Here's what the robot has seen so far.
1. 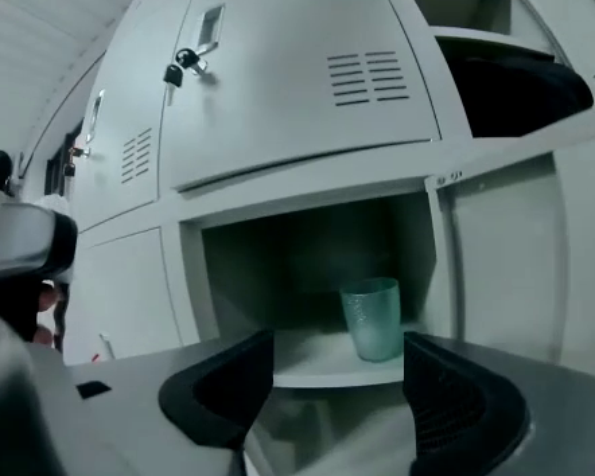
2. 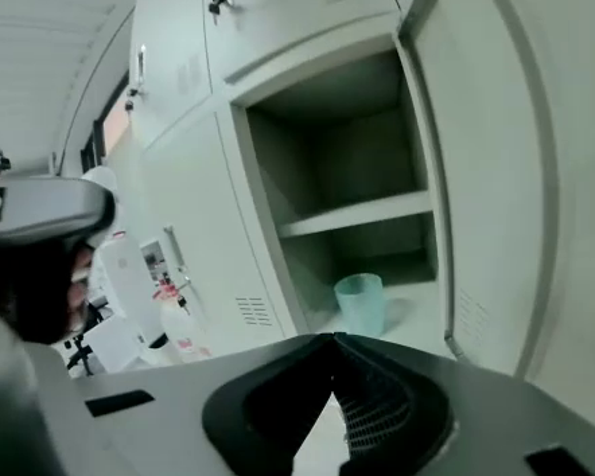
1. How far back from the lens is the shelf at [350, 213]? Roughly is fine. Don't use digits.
Thirty centimetres
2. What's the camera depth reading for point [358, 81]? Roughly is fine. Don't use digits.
Thirty-one centimetres
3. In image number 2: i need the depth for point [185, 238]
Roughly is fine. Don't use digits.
Forty-one centimetres
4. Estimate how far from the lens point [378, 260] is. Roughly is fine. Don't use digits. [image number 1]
Fifty centimetres
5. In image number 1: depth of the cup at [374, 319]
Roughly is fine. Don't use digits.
Twenty-two centimetres
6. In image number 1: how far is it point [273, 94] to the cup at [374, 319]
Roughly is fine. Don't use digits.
Twenty-six centimetres
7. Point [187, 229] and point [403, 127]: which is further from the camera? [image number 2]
Point [403, 127]
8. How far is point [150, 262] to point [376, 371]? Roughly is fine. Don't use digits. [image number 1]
Twenty-nine centimetres
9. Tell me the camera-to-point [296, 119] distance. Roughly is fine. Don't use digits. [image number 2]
Forty-six centimetres
